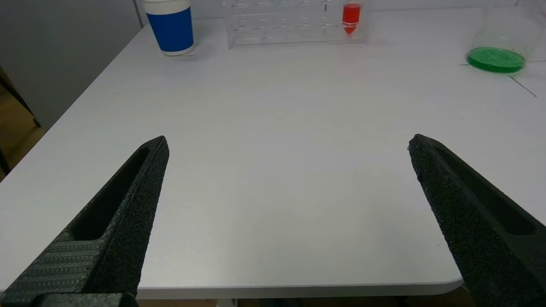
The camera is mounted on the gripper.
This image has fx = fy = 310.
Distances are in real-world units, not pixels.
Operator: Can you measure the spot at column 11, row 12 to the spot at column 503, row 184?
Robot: Around 1018 millimeters.
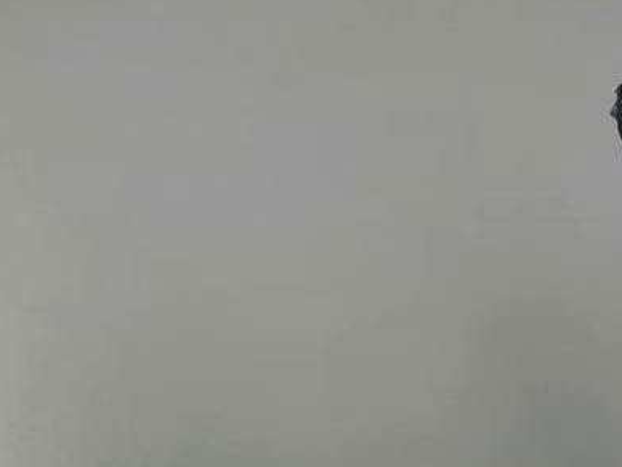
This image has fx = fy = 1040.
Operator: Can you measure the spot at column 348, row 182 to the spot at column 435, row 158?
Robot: Around 28 millimeters.
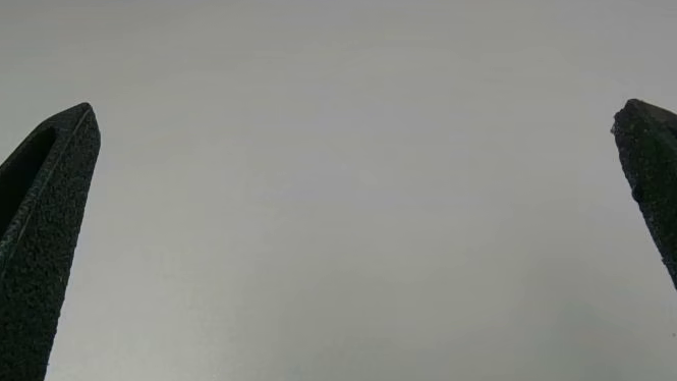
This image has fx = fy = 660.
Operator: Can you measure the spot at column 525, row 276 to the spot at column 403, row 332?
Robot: Around 55 millimeters.
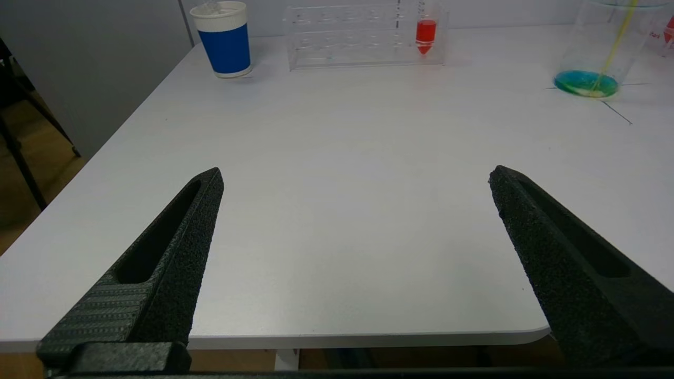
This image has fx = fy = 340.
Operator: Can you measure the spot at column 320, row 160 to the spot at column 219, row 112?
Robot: Around 177 millimeters.
